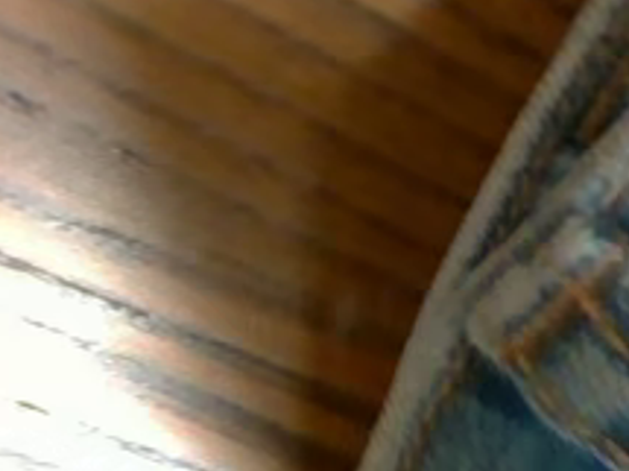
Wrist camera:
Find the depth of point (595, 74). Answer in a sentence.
The z-distance from the camera to point (595, 74) is 0.067 meters.
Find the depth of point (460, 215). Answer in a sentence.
The z-distance from the camera to point (460, 215) is 0.079 meters.
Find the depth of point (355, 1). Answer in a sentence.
The z-distance from the camera to point (355, 1) is 0.070 meters.
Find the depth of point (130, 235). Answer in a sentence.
The z-distance from the camera to point (130, 235) is 0.081 meters.
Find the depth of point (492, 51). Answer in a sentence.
The z-distance from the camera to point (492, 51) is 0.071 meters.
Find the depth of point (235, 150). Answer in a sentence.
The z-distance from the camera to point (235, 150) is 0.077 meters.
